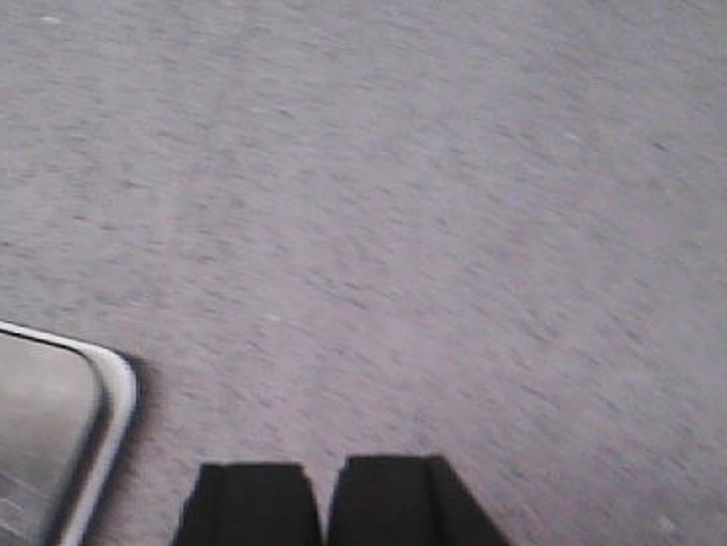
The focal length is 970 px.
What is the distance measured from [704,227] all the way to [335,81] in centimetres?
18.1

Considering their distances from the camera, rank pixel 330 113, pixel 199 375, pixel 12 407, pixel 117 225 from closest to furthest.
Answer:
1. pixel 12 407
2. pixel 199 375
3. pixel 117 225
4. pixel 330 113

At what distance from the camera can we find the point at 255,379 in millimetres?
395

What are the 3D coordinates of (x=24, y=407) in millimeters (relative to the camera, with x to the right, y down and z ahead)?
(-123, 48, 345)

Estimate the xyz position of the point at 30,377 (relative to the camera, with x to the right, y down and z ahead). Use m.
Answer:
(-0.122, 0.038, 0.350)

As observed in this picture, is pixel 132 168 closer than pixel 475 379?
No

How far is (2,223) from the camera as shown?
41.9 cm

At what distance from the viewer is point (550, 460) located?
390mm

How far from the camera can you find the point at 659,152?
0.460 meters

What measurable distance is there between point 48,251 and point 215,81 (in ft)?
0.381

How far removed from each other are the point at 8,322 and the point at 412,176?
0.619 feet

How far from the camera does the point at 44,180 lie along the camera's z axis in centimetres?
43.1

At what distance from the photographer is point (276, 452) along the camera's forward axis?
38.2cm

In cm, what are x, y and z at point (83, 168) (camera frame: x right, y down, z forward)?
(-12.7, -4.8, 43.5)

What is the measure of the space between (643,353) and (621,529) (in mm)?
75

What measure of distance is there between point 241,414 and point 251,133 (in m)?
0.138

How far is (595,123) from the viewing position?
46.6cm

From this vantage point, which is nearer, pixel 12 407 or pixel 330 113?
pixel 12 407

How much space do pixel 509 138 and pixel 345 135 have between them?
0.076m

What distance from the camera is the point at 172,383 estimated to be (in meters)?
0.392

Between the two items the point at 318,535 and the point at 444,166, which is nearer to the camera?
the point at 318,535

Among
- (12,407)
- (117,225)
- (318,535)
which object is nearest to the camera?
(318,535)

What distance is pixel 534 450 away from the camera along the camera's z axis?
39.1cm
